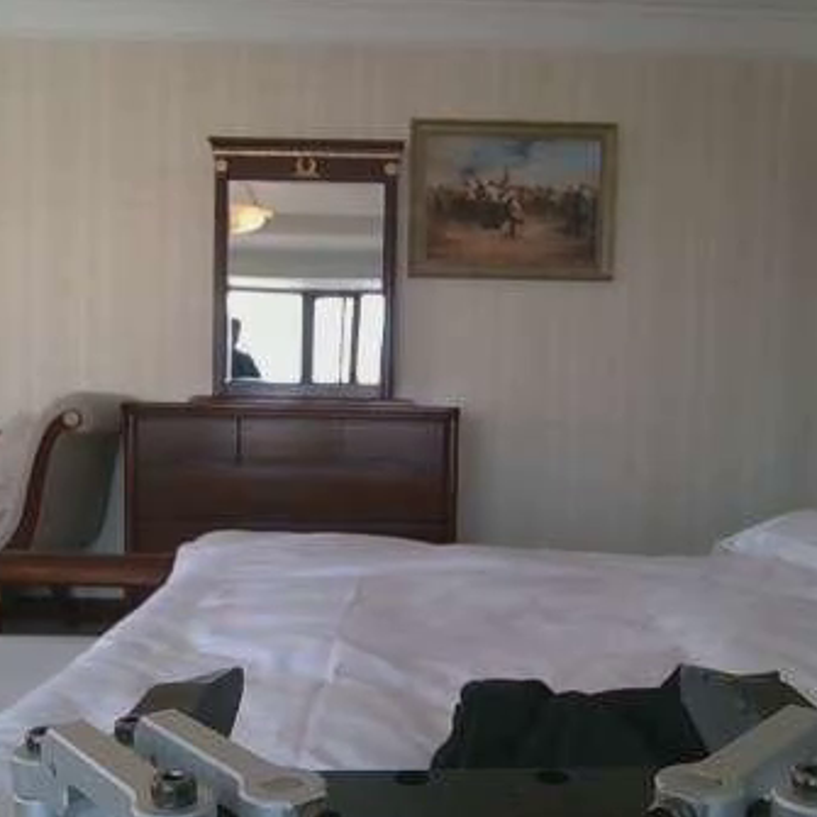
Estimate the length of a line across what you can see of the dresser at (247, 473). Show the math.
Actual span ≈ 111.3 cm
Edges: (126, 477), (455, 468)
Span in pixels = √((455 - 126)² + (477 - 468)²) = 329 px
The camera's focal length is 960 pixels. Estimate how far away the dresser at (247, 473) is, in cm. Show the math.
Distance = focal length × actual span / span in pixels = 960 × 111.3 / 329 = 324.8 cm
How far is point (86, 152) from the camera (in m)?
3.64
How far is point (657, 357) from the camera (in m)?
3.73
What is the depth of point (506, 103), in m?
3.65
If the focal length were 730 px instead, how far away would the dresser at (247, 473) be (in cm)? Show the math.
Distance = focal length × actual span / span in pixels = 730 × 111.3 / 329 = 247.0 cm
